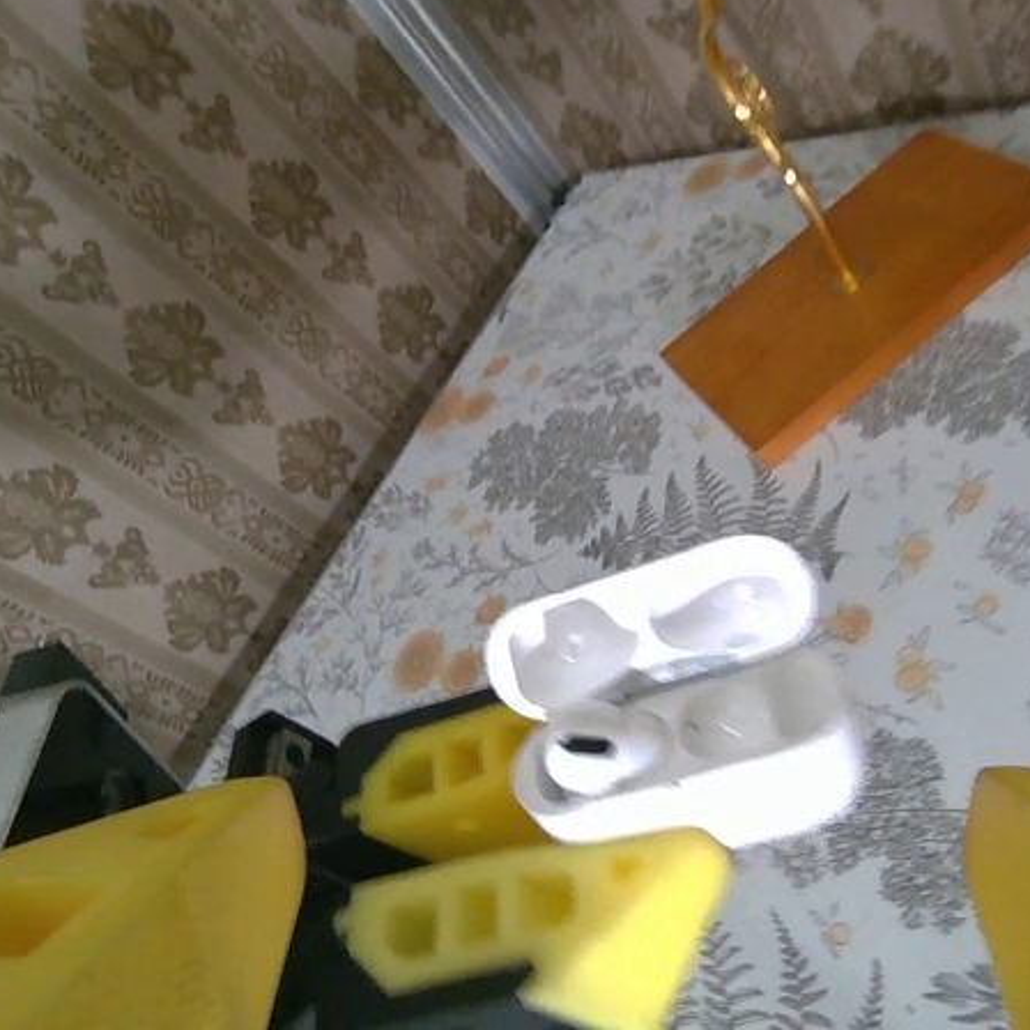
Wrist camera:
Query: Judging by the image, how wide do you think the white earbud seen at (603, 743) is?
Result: It measures about 1.8 centimetres.
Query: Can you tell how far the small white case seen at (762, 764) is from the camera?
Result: Roughly 14.5 centimetres from the viewpoint.
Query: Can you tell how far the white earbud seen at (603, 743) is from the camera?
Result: Approximately 14.8 centimetres.
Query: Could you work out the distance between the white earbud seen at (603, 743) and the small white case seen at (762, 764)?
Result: approx 2.6 centimetres
